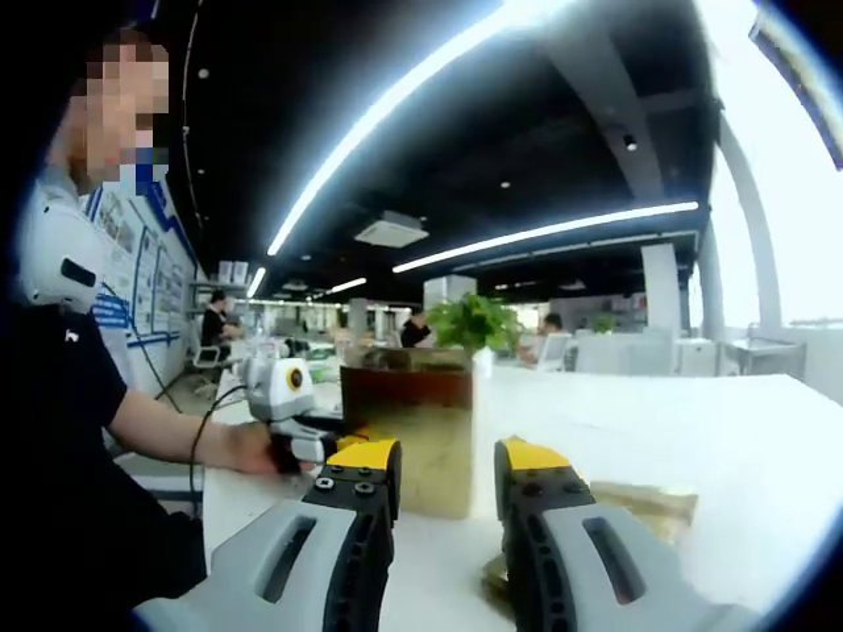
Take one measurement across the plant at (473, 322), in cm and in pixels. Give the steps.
True size ≈ 30.1 cm
Opposite edges: (433, 328), (516, 317)
Size in pixels = √((516 − 433)² + (328 − 317)²) = 84 px
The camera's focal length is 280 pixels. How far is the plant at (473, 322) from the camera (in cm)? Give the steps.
Depth = focal length × true size ÷ size in pixels = 280 × 30.1 ÷ 84 = 100.3 cm
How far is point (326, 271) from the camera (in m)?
5.204
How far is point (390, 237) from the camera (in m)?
4.334
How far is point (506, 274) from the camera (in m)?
5.443
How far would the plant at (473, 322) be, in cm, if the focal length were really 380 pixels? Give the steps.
Depth = focal length × true size ÷ size in pixels = 380 × 30.1 ÷ 84 = 136.2 cm
